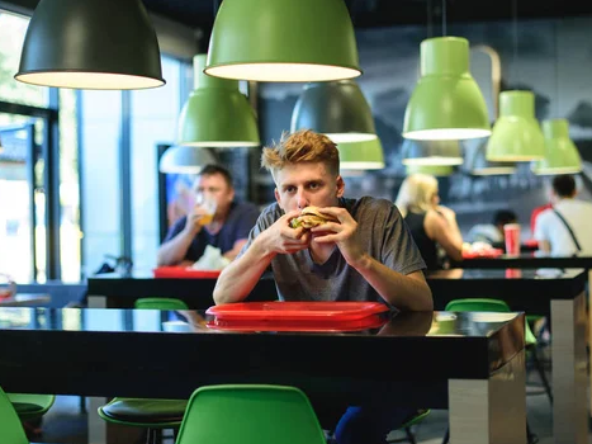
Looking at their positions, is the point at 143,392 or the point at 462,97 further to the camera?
the point at 462,97

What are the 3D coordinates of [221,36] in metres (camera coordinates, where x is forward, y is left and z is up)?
(3.12, 0.23, 0.58)

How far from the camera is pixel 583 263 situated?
6.94 meters

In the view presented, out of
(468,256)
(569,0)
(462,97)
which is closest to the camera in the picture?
(462,97)

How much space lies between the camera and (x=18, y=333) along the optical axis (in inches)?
107

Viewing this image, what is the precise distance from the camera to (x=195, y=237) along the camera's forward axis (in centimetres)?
619

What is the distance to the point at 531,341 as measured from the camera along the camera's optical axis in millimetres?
4990

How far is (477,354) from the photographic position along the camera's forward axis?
7.64ft

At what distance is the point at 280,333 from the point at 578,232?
672 centimetres

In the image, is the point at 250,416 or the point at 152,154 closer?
the point at 250,416

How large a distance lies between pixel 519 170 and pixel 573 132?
0.80 m

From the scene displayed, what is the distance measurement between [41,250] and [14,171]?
878 mm

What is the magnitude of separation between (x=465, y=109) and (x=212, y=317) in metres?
3.09

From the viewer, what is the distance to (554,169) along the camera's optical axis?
32.8ft

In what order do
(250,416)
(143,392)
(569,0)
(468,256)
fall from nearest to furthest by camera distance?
1. (250,416)
2. (143,392)
3. (468,256)
4. (569,0)

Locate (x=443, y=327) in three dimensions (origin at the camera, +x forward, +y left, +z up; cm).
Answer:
(254, -37, -27)

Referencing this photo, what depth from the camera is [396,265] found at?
10.9 feet

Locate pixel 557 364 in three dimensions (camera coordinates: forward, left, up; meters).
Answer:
(4.67, -1.21, -0.66)

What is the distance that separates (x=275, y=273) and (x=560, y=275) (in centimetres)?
214

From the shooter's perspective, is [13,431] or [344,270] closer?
[13,431]

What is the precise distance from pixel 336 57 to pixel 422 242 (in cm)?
409

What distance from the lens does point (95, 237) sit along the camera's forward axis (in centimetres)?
1138

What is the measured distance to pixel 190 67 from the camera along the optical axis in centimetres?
1261
